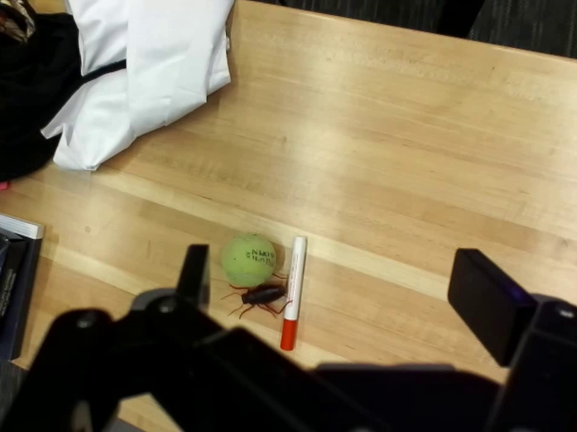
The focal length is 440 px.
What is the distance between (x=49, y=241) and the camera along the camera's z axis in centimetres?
62.2

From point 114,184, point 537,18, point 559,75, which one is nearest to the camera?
point 559,75

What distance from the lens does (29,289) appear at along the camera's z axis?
0.617 metres

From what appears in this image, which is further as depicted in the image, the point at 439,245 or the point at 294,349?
the point at 294,349

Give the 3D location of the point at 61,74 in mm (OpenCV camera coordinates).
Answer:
(-295, -185, 550)

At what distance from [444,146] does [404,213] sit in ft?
0.284

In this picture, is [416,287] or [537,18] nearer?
[416,287]

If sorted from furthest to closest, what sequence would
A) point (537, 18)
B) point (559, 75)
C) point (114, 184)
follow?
point (537, 18)
point (114, 184)
point (559, 75)

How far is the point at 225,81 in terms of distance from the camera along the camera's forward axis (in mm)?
535

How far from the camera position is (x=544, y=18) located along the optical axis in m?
1.383

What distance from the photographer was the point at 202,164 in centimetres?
56.9

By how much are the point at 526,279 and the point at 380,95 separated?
0.845 ft

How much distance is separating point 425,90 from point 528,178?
0.144 m

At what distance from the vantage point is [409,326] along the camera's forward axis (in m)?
0.519

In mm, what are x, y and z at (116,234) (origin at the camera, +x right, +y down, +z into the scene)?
(-240, 26, 598)

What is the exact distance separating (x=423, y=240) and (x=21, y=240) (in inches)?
21.09

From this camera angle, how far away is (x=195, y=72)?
526mm

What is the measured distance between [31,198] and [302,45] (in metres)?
0.447

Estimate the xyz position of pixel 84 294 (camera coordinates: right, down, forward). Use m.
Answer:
(-0.292, 0.113, 0.610)

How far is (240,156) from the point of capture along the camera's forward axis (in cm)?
55.8

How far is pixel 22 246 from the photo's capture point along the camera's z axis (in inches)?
23.52

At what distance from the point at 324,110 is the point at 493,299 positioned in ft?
1.399

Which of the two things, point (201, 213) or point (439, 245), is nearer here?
point (439, 245)
